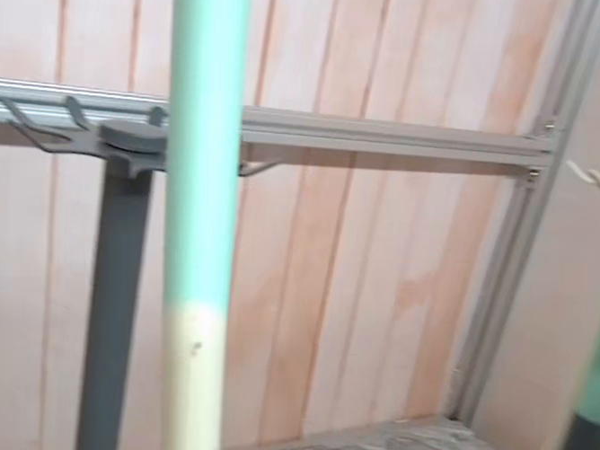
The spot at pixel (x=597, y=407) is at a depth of 32.2 centimeters.
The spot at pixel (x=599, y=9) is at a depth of 81.2 centimeters.
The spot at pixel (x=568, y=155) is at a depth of 85.4 centimeters.
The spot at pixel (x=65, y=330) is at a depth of 57.4 centimeters.
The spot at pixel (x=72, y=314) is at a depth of 57.3 centimeters.
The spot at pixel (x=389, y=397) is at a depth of 87.8 centimeters.
